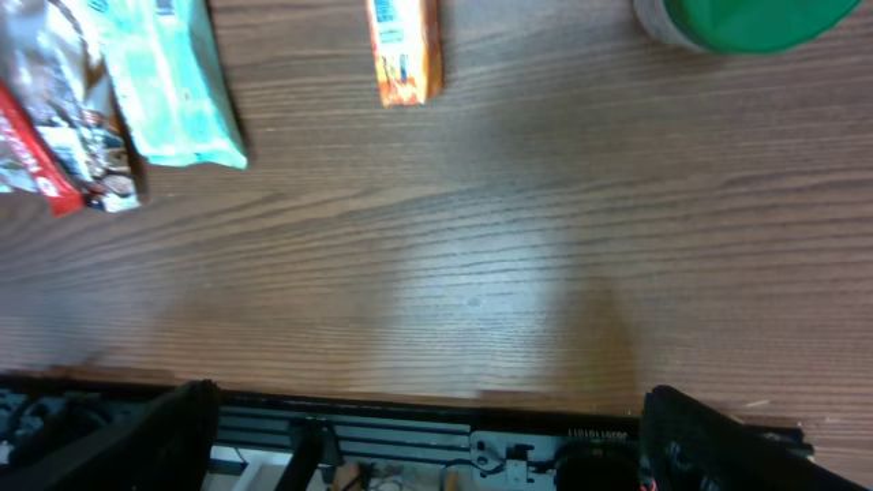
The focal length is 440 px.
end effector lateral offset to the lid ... Right by 11 centimeters.
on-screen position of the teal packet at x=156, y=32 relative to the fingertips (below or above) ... Above.
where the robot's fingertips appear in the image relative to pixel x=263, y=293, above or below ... Below.
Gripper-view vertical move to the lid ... Up.
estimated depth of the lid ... 16 centimeters.
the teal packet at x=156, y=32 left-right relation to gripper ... Left.
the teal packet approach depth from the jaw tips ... 22 centimeters.
